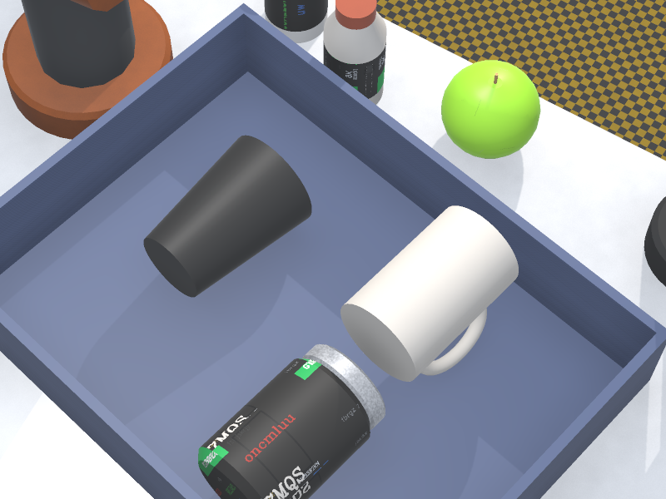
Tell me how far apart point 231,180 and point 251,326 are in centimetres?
10.7

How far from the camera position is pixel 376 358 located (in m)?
0.99

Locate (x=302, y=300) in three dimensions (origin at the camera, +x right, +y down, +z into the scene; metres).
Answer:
(-0.022, 0.037, 1.057)

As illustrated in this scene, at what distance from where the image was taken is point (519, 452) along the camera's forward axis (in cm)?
100.0

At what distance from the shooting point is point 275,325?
104.6cm

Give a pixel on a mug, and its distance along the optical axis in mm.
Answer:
[432,296], 951 mm

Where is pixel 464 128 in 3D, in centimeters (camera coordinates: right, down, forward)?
(9.6, -8.9, 107.9)

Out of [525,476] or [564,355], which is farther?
[564,355]

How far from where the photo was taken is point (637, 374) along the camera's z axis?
966mm

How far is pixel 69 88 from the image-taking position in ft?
3.64

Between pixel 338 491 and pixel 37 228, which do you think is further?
pixel 37 228

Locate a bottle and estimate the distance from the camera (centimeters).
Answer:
(356, 46), 107.5 centimeters

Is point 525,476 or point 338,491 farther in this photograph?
point 338,491

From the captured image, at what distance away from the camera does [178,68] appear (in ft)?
3.52

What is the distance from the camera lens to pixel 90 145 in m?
1.05

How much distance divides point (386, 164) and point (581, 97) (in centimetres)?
92.3

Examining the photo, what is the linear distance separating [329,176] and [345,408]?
229 millimetres

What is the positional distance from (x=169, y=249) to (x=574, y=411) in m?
0.30

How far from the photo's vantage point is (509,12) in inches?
79.70
